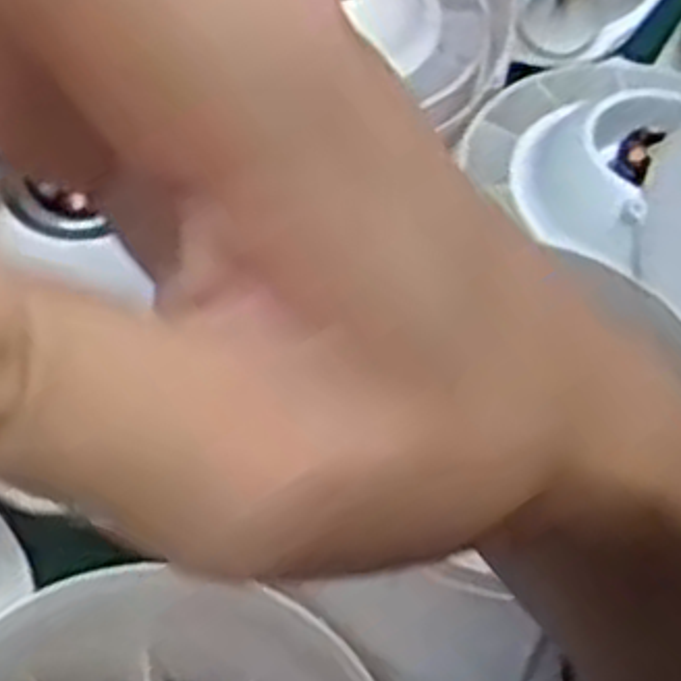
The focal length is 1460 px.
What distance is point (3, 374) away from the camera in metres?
0.127

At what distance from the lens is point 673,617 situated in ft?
0.792

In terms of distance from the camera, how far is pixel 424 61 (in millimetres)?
550

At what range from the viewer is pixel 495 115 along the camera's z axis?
51.8cm

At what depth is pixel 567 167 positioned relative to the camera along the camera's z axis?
48.8 cm

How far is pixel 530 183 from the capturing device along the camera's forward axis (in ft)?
1.625

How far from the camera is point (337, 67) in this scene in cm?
14.5
